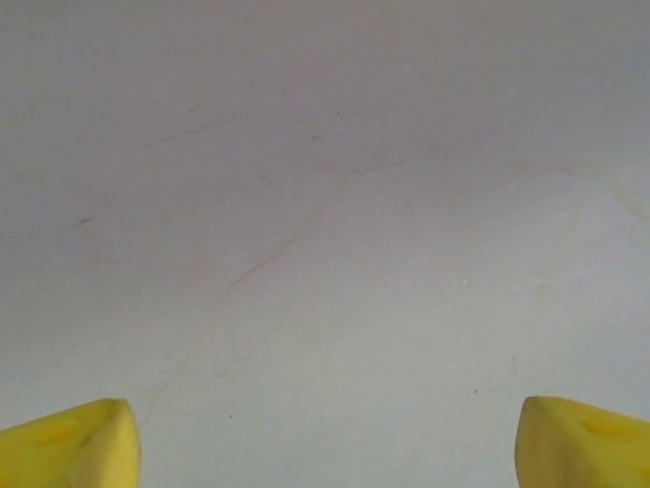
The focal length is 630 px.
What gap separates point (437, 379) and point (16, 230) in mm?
124

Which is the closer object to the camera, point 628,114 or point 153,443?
point 153,443

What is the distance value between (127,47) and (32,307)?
0.082 metres

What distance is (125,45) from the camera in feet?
0.621

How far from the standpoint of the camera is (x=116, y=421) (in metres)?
0.087

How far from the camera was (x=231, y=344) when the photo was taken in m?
0.175

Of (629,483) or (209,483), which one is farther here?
(209,483)

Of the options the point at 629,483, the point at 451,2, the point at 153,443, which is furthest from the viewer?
the point at 451,2

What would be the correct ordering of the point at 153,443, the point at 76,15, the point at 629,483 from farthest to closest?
the point at 76,15, the point at 153,443, the point at 629,483

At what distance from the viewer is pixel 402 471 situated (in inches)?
6.90

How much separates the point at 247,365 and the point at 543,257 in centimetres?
9.5

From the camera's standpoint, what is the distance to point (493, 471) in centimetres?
17.9

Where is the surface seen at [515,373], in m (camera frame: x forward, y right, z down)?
(0.187, 0.055, 0.037)

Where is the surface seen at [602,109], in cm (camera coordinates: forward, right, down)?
(21.2, 9.4, -4.6)

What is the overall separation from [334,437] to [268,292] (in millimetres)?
43

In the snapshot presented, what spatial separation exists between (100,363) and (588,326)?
0.141 m

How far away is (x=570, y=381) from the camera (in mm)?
189

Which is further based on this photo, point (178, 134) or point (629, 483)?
point (178, 134)

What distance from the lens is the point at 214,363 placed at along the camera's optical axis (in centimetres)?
17.3

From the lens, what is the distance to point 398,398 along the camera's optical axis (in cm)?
17.9

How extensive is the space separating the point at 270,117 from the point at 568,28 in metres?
0.112

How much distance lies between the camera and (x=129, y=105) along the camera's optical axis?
0.185m

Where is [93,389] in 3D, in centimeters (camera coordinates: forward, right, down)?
(16.7, -6.0, 3.8)
